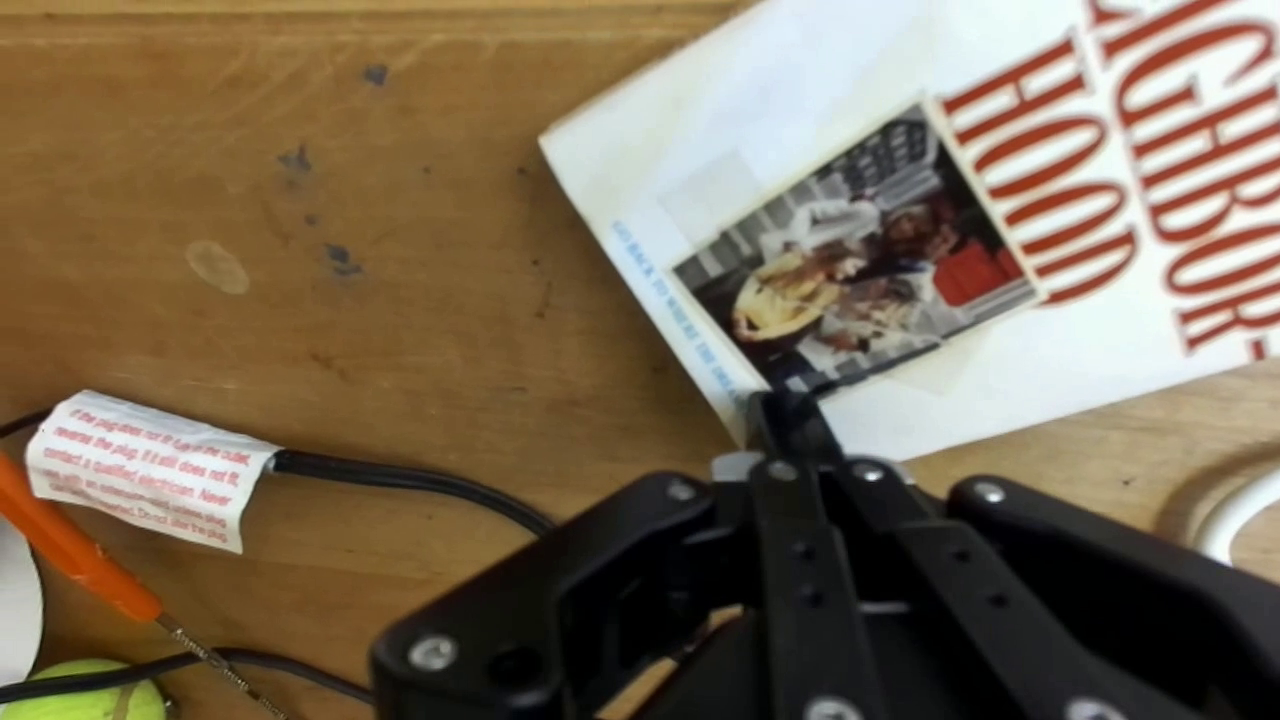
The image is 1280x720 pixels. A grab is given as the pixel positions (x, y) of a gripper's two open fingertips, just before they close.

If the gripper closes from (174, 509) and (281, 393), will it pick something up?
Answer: Yes

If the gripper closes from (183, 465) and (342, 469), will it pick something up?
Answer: No

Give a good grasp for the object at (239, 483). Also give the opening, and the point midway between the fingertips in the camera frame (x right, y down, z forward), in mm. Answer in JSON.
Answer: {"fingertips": [[221, 376], [248, 531]], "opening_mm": 68, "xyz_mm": [-126, 30, 226]}

